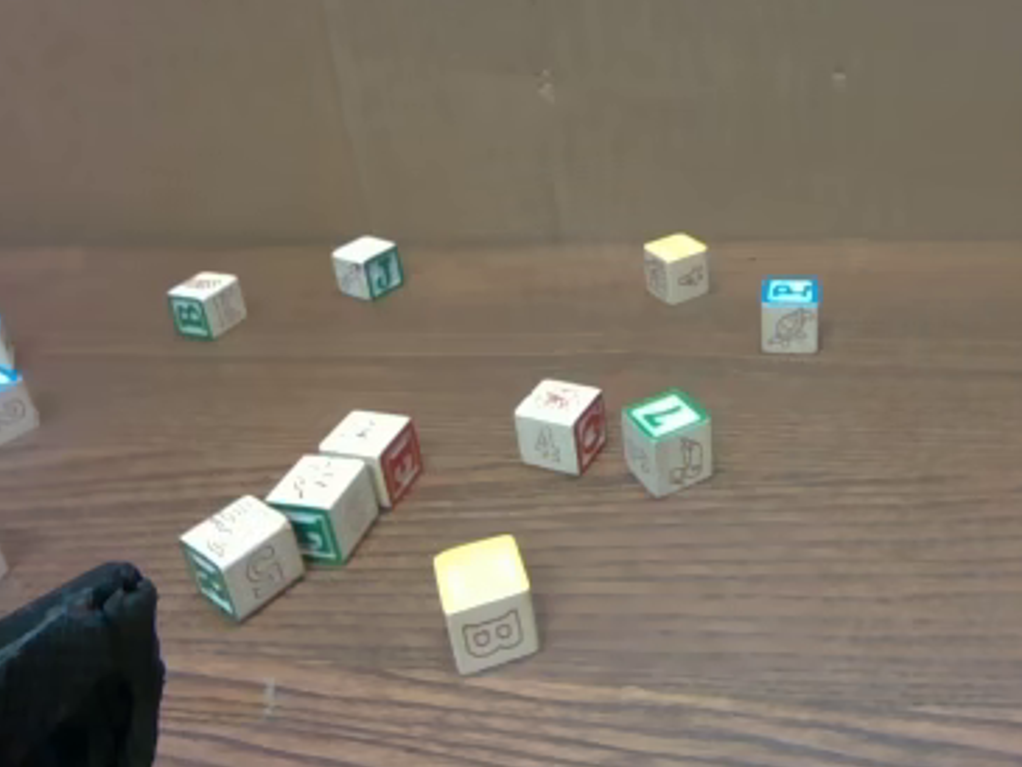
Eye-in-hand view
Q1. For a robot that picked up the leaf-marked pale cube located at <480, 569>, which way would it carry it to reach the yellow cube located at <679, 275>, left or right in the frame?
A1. Right.

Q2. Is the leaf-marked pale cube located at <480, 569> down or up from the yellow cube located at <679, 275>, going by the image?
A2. Down.

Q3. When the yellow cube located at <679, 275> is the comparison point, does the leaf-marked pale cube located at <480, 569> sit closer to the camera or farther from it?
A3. Closer.

